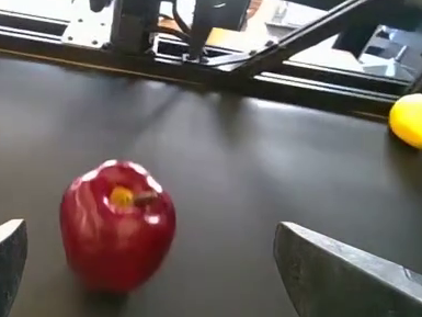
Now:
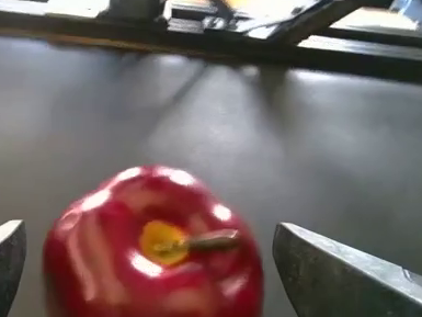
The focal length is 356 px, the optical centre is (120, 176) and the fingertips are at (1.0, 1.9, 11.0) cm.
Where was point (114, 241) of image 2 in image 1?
[98, 196]
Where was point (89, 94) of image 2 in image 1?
[90, 109]
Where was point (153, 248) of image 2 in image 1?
[117, 200]
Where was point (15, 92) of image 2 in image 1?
[38, 105]
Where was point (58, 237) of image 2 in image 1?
[69, 194]
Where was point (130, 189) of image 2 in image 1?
[108, 171]
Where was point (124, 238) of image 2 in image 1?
[103, 195]
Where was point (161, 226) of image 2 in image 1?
[122, 189]
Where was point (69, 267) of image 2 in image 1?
[75, 209]
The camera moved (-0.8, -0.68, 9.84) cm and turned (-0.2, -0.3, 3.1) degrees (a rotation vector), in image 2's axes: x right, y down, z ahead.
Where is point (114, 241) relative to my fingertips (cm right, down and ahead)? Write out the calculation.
In image 1: (98, 196)
Lens distortion: small
Corrected for the turn = (98, 196) rotated by (0.2, 0.3, -3.1) degrees = (101, 196)
Disparity in y = 196 - 241 = -45 px
Pixels from centre = 196 - 176 = 20 px
Depth = (focal length * move down - pixels from centre * move ahead) / disparity = (356 * (-0.68) - 20 * 9.84) / (-45) = (-242.08 - 196.8) / (-45) = -438.88 / (-45) = 9.8 cm
Right of the camera = (x - centre x) * depth / focal length = (114 - 120) * 9.8 / 356 = -0.2 cm
Down from the camera = (y - centre y) * depth / focal length = (241 - 176) * 9.8 / 356 = 1.8 cm
Offset = (right, down, depth) - fingertips = (-0.2, 1.8, 9.8) - (1.0, 1.9, 11.0) = (-1.2, -0.1, -1.2) cm
Would closing now pinch that exact spot? yes
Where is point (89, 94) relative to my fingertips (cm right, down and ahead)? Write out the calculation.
In image 1: (90, 109)
Lens distortion: small
Corrected for the turn = (90, 109) rotated by (0.2, 0.3, -3.1) degrees = (88, 109)
Disparity in y = 109 - 94 = 15 px
Pixels from centre = 109 - 176 = -67 px
Depth = (focal length * move down - pixels from centre * move ahead) / disparity = (356 * (-0.68) - (-67) * 9.84) / 15 = (-242.08 - (-659.28)) / 15 = 417.2 / 15 = 27.8 cm
Right of the camera = (x - centre x) * depth / focal length = (89 - 120) * 27.8 / 356 = -2.4 cm
Down from the camera = (y - centre y) * depth / focal length = (94 - 176) * 27.8 / 356 = -6.4 cm
Offset = (right, down, depth) - fingertips = (-2.4, -6.4, 27.8) - (1.0, 1.9, 11.0) = (-3.4, -8.3, 16.8) cm
Would closing now pinch that exact spot? no
